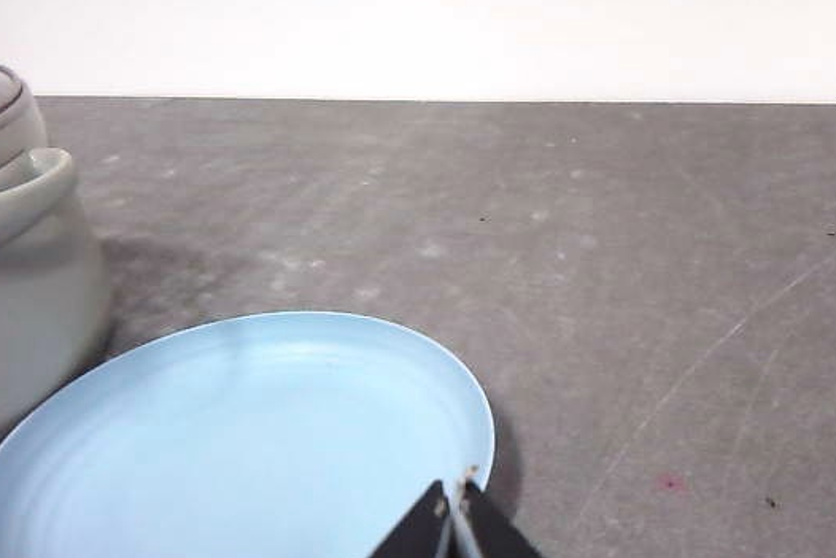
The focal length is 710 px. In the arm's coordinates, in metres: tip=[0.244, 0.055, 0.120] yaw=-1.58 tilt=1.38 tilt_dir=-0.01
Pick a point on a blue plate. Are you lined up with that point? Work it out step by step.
Blue plate: pixel (220, 476)
Going straight down, the gripper lands: below the picture
Offset right in the picture ≈ -0.100 m
Offset up in the picture ≈ 0.132 m
Picture right, in the arm's axes = (cos(yaw), sin(yaw)) = (cos(-1.58), sin(-1.58)) = (-0.009, -1.000)
Picture up, in the arm's axes = (-sin(yaw), cos(yaw)) = (1.000, -0.009)
Move = offset right × picture right + offset up × picture up = -0.100 × (-0.009, -1.000) + 0.132 × (1.000, -0.009) = (0.133, 0.099) m
New position = tip + move = (0.244, 0.055) + (0.133, 0.099) = (0.377, 0.154) m
Length of the move = √(0.133² + 0.099²) = 0.166 m
Lined up (within 0.02 m)? 0.166 ≥ 0.02, so no
